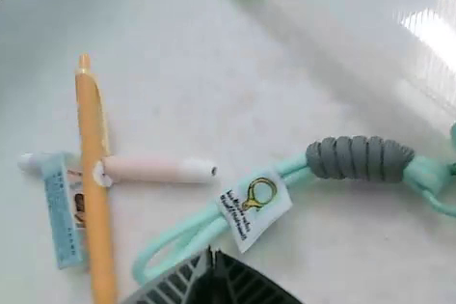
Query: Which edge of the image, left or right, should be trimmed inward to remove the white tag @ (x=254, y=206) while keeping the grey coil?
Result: left
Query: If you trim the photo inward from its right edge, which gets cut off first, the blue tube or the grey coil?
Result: the grey coil
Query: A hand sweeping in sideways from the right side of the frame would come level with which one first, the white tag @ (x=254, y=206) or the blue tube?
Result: the white tag
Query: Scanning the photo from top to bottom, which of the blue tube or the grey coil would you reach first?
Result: the grey coil
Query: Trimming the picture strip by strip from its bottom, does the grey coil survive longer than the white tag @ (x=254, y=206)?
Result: yes
